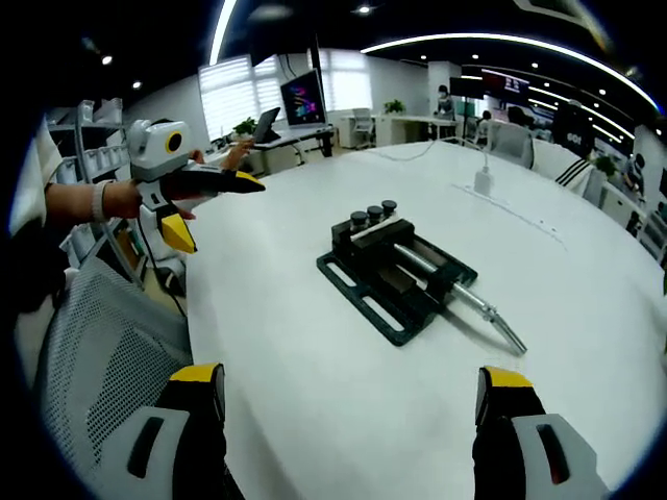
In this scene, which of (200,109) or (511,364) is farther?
(200,109)

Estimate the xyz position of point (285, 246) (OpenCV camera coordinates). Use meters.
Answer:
(-0.088, -0.026, 0.315)

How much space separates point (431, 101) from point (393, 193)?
16.358 ft

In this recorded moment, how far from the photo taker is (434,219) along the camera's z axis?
340mm

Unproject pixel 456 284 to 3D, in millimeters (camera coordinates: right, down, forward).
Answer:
(97, 18, 174)

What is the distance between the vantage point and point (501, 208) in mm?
364

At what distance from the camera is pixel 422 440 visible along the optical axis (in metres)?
0.114

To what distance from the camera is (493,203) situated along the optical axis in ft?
1.253

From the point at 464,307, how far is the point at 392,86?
16.990 feet

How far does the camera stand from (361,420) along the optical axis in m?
0.134

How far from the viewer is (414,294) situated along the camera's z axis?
193mm

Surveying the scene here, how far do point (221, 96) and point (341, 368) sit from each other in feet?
14.671

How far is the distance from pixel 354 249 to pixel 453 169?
0.537 meters

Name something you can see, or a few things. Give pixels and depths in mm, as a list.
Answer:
- vise (401, 270): 218 mm

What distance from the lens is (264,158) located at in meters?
2.792

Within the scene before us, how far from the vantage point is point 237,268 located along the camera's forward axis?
0.940 ft

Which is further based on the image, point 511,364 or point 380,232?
point 380,232
